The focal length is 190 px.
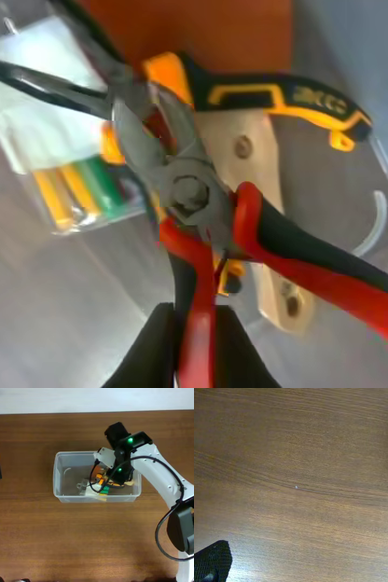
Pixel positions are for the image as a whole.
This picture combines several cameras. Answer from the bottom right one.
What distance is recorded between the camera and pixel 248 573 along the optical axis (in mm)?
415

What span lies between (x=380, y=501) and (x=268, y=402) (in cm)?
31.2

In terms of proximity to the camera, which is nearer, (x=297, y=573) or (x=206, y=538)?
(x=297, y=573)

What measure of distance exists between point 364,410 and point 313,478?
176mm

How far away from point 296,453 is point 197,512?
0.808ft

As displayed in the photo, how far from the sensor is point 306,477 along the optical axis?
39.5 cm

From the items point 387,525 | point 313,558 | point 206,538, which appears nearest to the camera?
point 387,525

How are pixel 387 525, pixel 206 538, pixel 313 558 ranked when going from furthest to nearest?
pixel 206 538 → pixel 313 558 → pixel 387 525

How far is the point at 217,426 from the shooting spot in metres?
0.44

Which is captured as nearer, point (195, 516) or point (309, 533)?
point (309, 533)

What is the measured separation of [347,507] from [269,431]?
0.746 feet

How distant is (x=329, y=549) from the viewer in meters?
0.38

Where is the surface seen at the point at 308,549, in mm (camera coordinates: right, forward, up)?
(36, 390, -131)

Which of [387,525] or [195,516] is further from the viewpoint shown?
[195,516]

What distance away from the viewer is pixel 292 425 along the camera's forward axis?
40.6cm

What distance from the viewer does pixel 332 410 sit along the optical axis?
388 mm

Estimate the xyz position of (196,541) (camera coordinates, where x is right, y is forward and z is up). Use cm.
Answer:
(-19.6, 44.2, -11.8)

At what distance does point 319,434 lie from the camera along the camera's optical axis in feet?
1.29

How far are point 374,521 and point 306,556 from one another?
0.15 m

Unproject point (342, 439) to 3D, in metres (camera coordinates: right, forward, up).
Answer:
(0.105, 0.381, 0.094)

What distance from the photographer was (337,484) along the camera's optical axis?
1.250 feet

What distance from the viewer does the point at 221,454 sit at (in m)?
0.44

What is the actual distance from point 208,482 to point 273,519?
16.1 cm
